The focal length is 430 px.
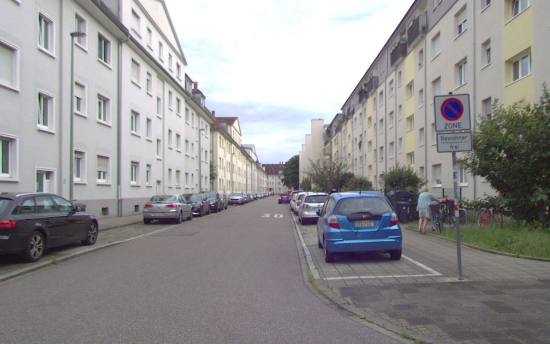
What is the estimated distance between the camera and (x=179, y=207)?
826 inches

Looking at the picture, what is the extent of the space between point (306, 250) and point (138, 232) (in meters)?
8.57

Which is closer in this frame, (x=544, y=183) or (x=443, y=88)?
(x=544, y=183)

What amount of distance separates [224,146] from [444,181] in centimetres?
4646

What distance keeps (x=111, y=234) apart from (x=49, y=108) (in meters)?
6.01

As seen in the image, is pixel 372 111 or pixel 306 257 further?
pixel 372 111

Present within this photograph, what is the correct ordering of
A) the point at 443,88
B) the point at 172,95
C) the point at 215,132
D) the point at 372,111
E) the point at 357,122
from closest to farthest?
the point at 443,88, the point at 172,95, the point at 372,111, the point at 357,122, the point at 215,132

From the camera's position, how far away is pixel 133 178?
2767 centimetres

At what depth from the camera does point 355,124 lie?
60.5 m

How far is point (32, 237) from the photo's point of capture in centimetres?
926

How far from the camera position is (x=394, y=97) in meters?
38.4

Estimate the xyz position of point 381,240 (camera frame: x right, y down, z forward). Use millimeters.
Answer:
(2220, 1381, 8866)

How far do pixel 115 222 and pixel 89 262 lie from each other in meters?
13.0

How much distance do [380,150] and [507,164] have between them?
33047 mm

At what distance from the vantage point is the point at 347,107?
6957 centimetres

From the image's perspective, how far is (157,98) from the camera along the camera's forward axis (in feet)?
108

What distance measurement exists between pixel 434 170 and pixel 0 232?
25.5 meters

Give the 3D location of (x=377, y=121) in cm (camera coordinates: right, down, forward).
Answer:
(1081, -519, 4554)

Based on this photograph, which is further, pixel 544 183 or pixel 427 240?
pixel 427 240

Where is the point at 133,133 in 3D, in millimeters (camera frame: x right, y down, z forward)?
(-8790, -2314, 27545)

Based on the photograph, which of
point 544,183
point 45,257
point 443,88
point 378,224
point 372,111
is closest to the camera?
point 378,224

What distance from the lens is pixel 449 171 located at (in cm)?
2543

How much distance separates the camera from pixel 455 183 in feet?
80.6
